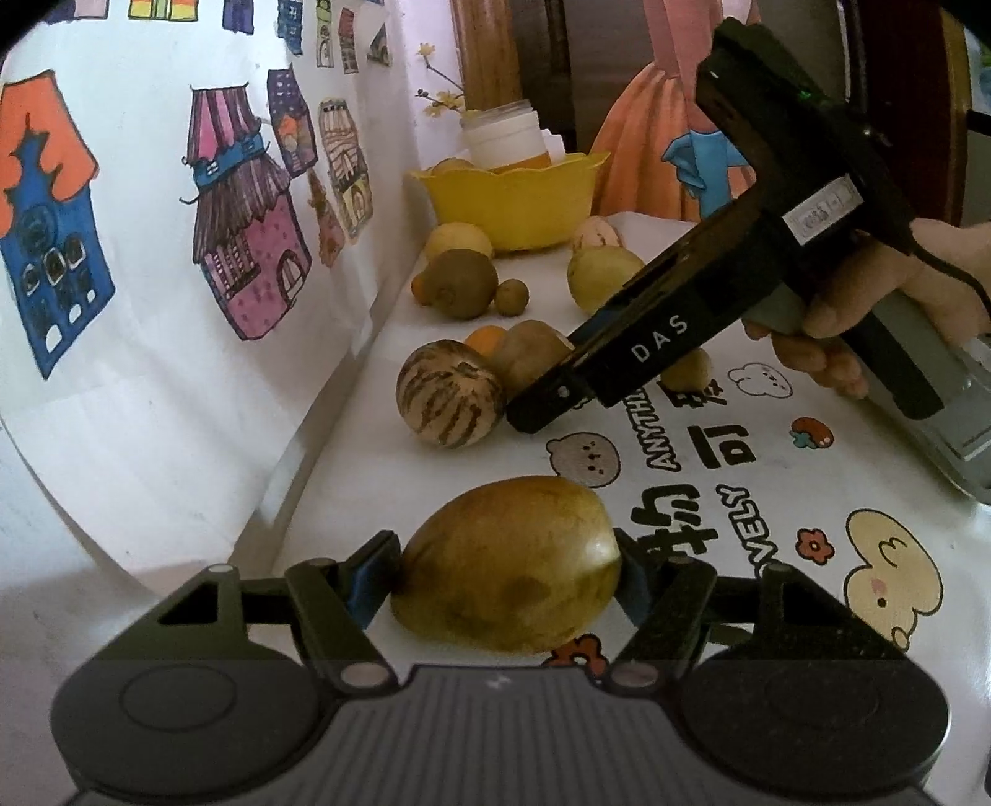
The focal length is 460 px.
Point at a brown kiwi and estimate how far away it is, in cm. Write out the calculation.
Pixel: (459, 278)
Endpoints: (429, 265), (492, 300)
Span in pixels = sqrt((492 - 429)^2 + (300 - 265)^2) = 72 px
Actual span ≈ 5.3 cm
Distance from the camera = focal length * actual span / span in pixels = 460 * 5.3 / 72 = 33.9 cm
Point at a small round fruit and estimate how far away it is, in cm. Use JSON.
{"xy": [449, 236], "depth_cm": 39.1}
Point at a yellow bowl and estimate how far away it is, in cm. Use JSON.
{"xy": [524, 208], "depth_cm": 40.2}
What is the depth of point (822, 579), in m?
0.138
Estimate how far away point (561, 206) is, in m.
0.412
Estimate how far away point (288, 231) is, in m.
0.187
